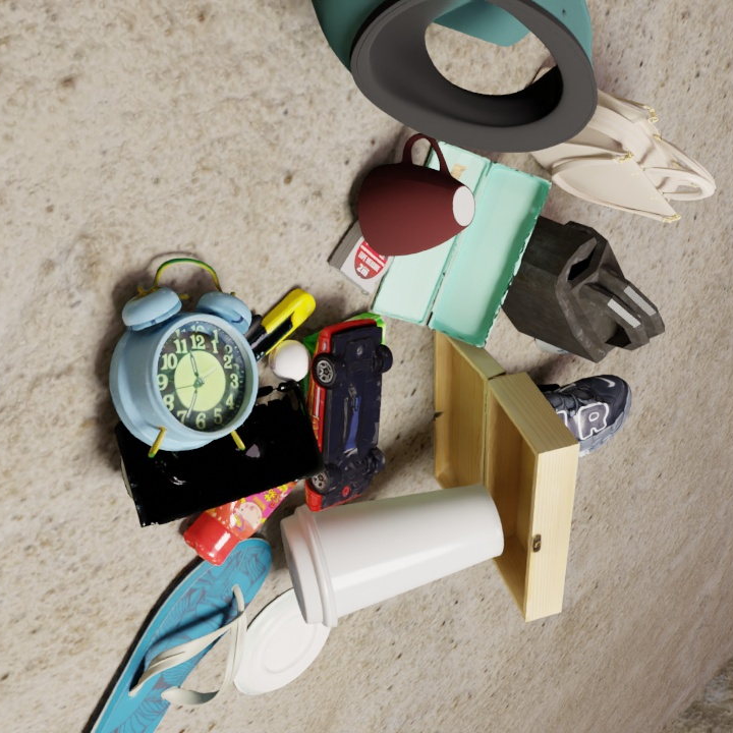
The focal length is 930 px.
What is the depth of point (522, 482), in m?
0.998
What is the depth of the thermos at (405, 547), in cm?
100.5
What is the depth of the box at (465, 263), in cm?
96.0
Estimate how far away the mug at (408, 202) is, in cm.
86.2
